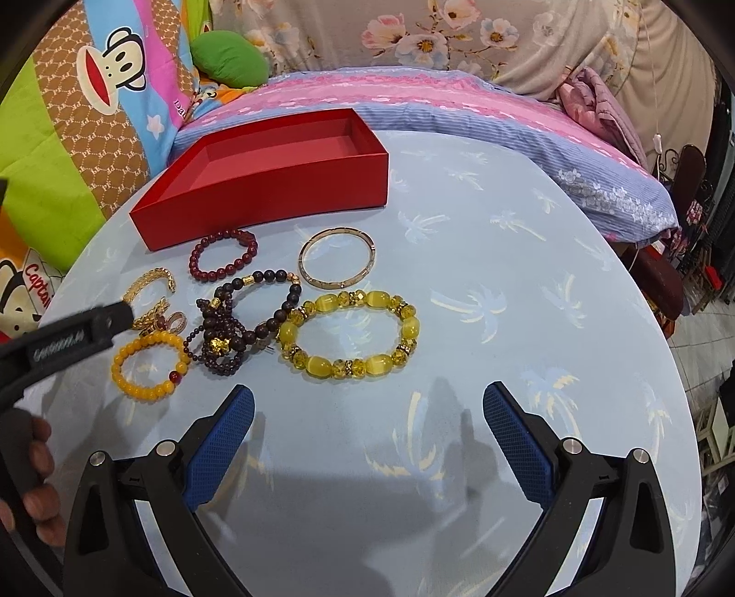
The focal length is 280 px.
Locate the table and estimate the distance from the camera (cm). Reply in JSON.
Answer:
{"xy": [528, 299], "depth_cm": 17.6}

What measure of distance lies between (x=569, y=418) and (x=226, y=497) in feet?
0.608

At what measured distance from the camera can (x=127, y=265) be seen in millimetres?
211

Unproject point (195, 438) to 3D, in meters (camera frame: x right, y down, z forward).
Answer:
(-0.054, 0.040, 0.071)

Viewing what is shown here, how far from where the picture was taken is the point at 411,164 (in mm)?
307

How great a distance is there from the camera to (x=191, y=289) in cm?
18.8

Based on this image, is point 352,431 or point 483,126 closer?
point 352,431

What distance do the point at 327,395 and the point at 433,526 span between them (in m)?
0.084

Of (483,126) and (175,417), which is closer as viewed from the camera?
(175,417)

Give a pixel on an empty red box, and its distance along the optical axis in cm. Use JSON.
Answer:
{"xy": [276, 156], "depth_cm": 34.0}

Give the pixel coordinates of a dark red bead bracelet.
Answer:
(202,271)

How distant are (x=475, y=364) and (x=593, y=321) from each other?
0.111 meters

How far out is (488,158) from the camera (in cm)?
33.6

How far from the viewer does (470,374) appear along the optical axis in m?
0.144

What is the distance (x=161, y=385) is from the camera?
0.134 metres

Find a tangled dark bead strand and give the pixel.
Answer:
[230, 331]

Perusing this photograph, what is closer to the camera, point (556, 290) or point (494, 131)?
point (556, 290)

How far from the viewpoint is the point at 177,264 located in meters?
0.206

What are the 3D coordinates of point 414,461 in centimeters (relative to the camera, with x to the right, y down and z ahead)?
(2.1, 7.1, 11.7)

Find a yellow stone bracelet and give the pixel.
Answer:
[349,365]

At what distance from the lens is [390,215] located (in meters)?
0.235

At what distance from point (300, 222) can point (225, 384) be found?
5.82 inches

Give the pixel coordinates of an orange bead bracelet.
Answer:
(138, 386)
